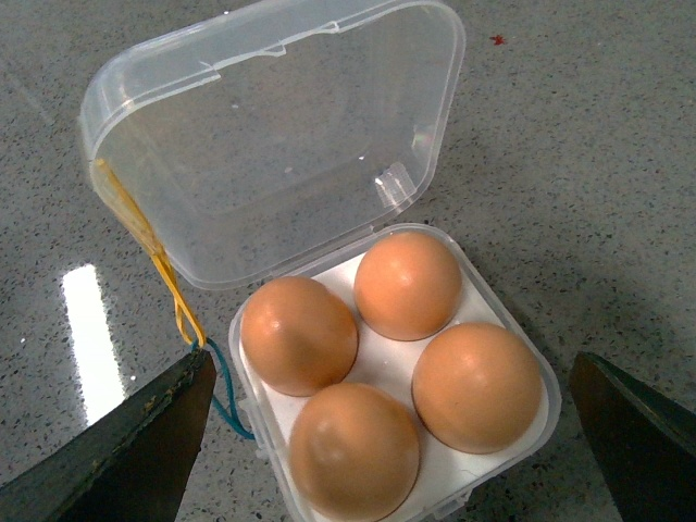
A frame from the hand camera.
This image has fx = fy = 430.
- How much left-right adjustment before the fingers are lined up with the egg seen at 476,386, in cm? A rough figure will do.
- right 3 cm
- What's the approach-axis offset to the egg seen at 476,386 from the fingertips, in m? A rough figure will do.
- 0.02 m
